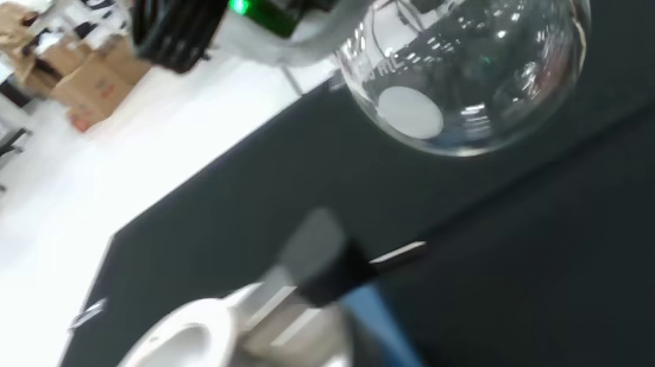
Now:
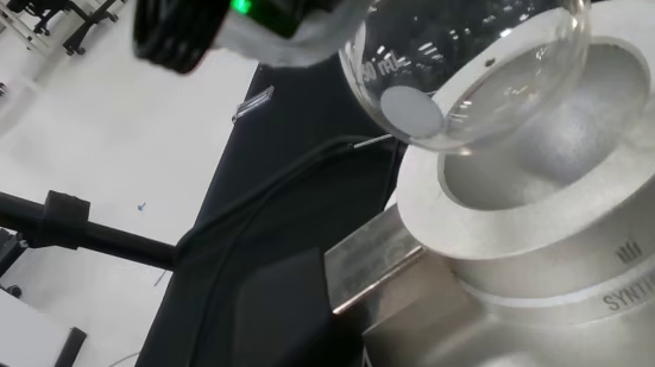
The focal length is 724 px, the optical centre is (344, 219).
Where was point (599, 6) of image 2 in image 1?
[207, 301]
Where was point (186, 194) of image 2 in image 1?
out of view
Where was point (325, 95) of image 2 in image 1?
[143, 306]
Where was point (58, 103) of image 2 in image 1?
out of view
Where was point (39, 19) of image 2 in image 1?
out of view
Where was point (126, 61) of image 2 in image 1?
[7, 247]
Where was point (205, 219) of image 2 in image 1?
out of view
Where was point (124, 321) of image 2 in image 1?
out of view
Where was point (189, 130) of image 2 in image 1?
[70, 312]
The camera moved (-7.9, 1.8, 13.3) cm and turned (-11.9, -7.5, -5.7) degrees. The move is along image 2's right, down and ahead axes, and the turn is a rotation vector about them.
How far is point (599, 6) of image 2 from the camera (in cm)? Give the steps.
In image 1: (207, 301)
Lens distortion: small
Without the rotation = (207, 301) rotated by (11.9, 7.5, 5.7) degrees = (304, 141)
Parallax in x = 304 - 599 = -295 px
Pixels from centre = 304 - 344 = -40 px
Depth = (focal length * move right - pixels from centre * move ahead) / parallax = (724 * (-7.9) - (-40) * 13.3) / (-295) = (-5719.6 - (-532)) / (-295) = -5187.6 / (-295) = 17.6 cm
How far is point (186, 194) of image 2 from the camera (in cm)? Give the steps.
In image 1: out of view, so can't triangulate
Estimated depth: about 238.3 cm
